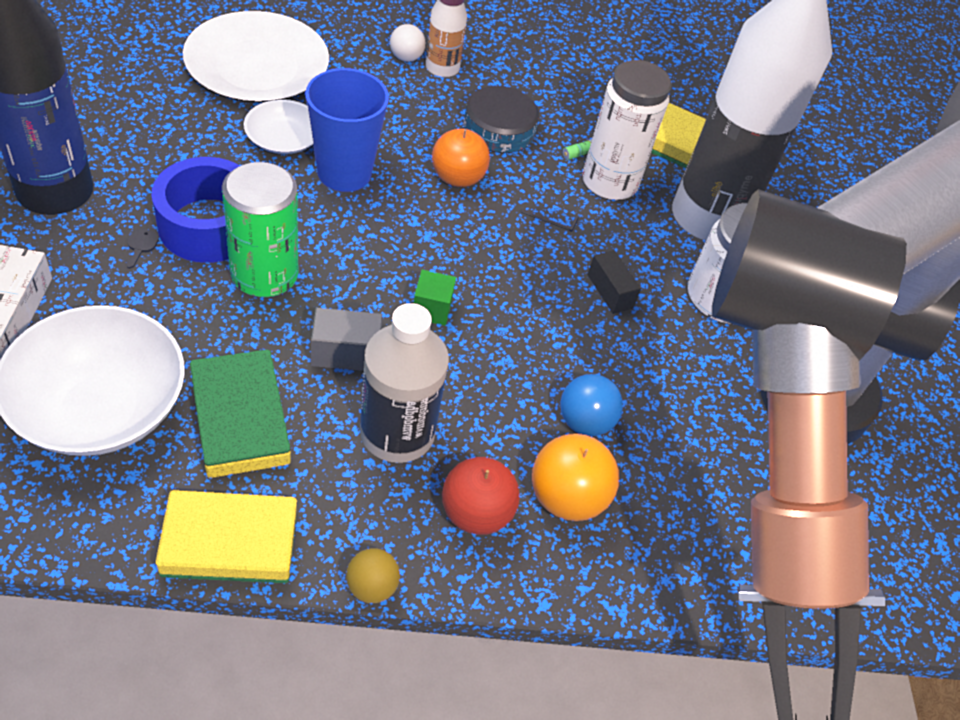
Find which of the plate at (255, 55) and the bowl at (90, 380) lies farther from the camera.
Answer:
plate
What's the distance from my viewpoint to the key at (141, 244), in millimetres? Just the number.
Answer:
998
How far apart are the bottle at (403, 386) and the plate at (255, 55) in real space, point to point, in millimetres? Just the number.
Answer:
587
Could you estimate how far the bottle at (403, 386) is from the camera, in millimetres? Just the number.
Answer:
803
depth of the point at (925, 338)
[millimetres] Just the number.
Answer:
840
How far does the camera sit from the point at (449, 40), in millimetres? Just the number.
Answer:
1185
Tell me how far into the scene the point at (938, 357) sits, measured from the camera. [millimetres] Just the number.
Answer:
1057
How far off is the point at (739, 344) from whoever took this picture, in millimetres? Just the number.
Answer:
1030
